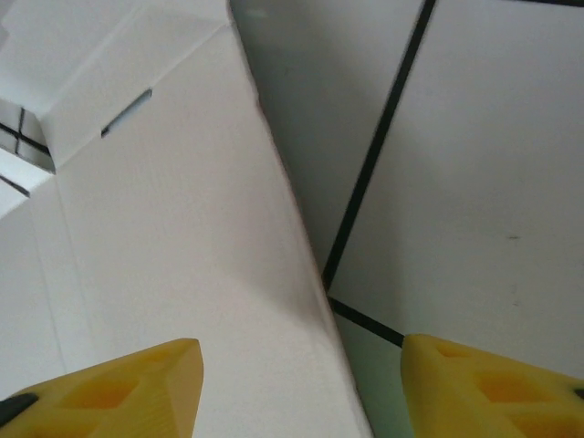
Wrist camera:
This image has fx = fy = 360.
| the box located at <163, 229> side relative to gripper (left/right) | left |
